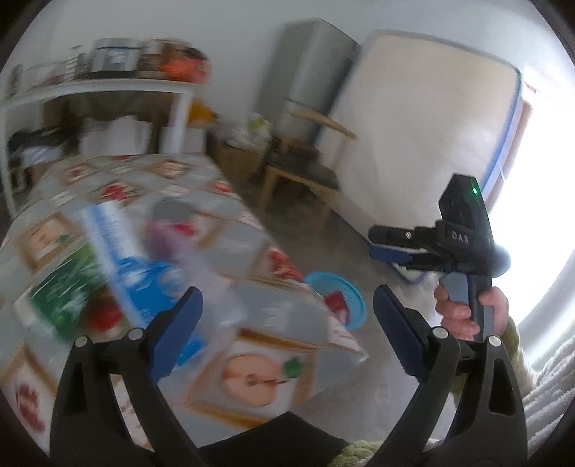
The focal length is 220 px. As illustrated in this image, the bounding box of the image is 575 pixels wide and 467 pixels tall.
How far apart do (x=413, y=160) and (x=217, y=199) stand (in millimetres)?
1368

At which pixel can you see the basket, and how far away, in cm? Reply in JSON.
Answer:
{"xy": [354, 300], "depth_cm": 77.7}

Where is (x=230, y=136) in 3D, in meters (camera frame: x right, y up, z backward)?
(-0.468, 0.744, -1.635)

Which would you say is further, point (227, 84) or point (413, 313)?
point (227, 84)

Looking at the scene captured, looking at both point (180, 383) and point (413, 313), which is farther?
point (180, 383)

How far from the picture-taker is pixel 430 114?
1150 mm

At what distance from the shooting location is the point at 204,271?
12.00 inches

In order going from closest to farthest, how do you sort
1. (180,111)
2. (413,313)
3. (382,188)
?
(413,313), (180,111), (382,188)

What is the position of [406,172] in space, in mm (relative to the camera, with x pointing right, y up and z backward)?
(816, 388, -1348)

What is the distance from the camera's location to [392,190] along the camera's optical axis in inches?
56.55

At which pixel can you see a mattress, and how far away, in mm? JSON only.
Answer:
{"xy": [431, 125], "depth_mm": 1162}

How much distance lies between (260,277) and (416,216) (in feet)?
4.428

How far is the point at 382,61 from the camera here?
137.0 centimetres

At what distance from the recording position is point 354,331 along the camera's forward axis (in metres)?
0.877

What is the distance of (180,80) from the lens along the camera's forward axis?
0.829 meters

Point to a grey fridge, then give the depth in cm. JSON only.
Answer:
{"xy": [309, 72], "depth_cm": 160.0}

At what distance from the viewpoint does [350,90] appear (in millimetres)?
1666

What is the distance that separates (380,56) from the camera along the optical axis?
1380 mm

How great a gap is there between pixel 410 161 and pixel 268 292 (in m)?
1.446

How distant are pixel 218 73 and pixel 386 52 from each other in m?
1.610
